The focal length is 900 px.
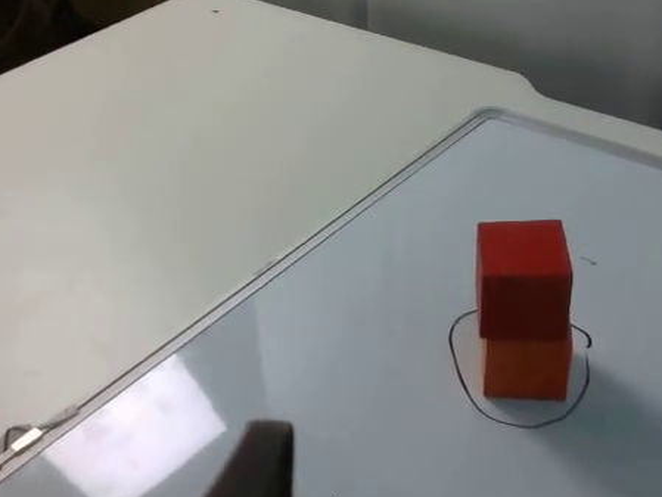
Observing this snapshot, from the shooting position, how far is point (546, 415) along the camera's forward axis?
53.5 cm

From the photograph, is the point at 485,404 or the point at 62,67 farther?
the point at 62,67

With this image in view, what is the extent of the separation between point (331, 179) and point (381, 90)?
0.163 metres

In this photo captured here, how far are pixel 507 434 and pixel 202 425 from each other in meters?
0.185

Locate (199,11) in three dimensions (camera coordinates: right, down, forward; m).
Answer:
(-0.160, -0.290, 1.098)

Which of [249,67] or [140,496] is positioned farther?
[249,67]

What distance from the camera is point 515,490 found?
1.627 ft

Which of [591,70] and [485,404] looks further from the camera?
[591,70]

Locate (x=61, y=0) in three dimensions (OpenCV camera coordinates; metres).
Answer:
(-0.622, -0.572, 2.084)

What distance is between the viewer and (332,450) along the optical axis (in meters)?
0.529

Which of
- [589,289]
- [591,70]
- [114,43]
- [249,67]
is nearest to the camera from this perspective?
[589,289]

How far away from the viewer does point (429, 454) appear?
1.704 ft

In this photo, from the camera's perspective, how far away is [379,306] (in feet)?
2.057

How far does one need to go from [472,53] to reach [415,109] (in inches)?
6.76

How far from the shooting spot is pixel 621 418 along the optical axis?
530 mm

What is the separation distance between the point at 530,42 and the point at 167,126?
14.91 inches

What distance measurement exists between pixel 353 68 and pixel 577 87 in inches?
8.99

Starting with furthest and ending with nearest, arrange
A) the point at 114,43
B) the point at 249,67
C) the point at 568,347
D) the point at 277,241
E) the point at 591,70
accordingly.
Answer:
the point at 114,43
the point at 249,67
the point at 591,70
the point at 277,241
the point at 568,347

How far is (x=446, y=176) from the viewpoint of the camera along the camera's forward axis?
0.752 meters

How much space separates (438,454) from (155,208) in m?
0.353

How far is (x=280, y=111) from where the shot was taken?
2.877 ft

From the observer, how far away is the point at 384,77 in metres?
0.914

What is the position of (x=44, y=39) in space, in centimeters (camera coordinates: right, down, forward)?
(-72.9, -53.5, 230.4)
